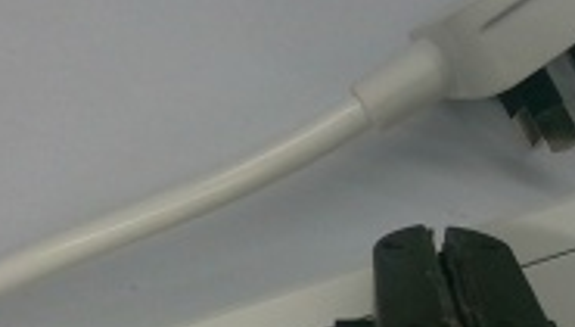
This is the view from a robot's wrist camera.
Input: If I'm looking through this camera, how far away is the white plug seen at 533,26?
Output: 10.9 cm.
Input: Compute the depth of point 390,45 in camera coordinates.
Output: 14.9 cm.
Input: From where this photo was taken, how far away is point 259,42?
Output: 15.7 cm.
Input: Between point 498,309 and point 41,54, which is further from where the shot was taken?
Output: Point 41,54.
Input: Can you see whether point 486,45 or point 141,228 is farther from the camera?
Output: Point 141,228.
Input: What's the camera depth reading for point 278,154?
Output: 12.5 cm.
